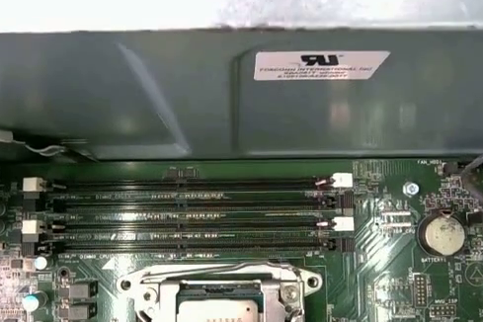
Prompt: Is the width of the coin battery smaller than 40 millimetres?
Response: Yes

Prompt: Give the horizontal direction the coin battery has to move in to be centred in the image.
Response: left

